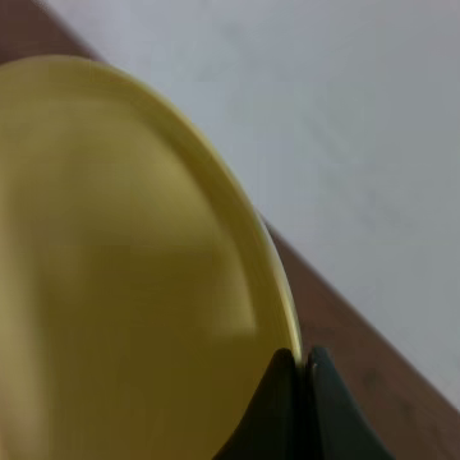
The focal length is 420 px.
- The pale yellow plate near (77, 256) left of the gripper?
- Yes.
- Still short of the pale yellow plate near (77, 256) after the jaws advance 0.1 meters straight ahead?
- No.
